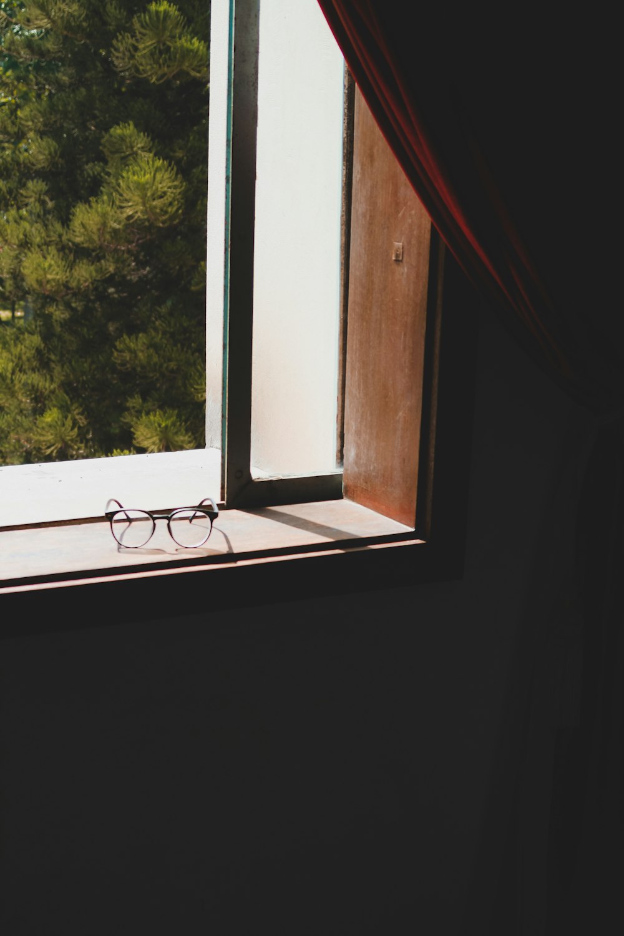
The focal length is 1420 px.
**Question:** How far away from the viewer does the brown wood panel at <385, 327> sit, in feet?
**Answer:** 6.2 ft

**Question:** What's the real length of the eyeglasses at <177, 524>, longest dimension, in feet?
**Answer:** 0.4 ft

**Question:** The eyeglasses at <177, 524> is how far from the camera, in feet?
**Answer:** 6.0 ft

